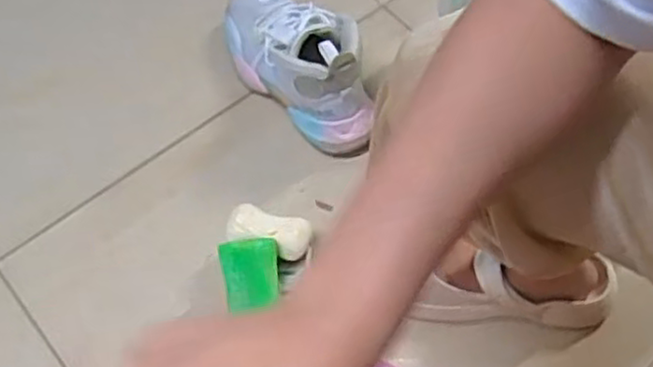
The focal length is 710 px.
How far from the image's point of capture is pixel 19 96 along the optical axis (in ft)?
3.451

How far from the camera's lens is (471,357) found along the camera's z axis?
76.0cm

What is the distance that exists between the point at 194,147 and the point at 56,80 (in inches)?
9.45

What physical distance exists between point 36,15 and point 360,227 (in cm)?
98.6

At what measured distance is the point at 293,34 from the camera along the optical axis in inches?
35.20

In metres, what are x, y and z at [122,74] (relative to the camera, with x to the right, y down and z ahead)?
(-0.282, -0.152, 1.074)

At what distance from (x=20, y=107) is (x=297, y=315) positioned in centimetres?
86.0

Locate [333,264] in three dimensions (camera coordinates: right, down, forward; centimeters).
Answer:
(0.4, 3.3, 29.3)

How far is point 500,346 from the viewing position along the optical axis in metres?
0.765

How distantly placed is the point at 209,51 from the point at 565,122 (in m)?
0.786

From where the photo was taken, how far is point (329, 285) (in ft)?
0.952

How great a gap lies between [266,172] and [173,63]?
0.752 ft

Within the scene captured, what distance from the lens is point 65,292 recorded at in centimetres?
87.1

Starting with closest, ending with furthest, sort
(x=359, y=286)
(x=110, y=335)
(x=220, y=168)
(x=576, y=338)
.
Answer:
(x=359, y=286) < (x=576, y=338) < (x=110, y=335) < (x=220, y=168)

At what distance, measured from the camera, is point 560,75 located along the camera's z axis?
309 millimetres

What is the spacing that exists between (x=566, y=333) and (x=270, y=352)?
0.576m

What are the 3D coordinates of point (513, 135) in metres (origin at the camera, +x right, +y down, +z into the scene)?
(0.083, -0.021, 0.308)

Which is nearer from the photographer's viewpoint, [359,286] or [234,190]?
[359,286]

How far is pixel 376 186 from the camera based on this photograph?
0.318 m

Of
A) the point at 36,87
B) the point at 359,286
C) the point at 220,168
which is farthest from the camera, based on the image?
the point at 36,87

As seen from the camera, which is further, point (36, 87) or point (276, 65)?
point (36, 87)

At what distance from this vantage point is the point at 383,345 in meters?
0.290
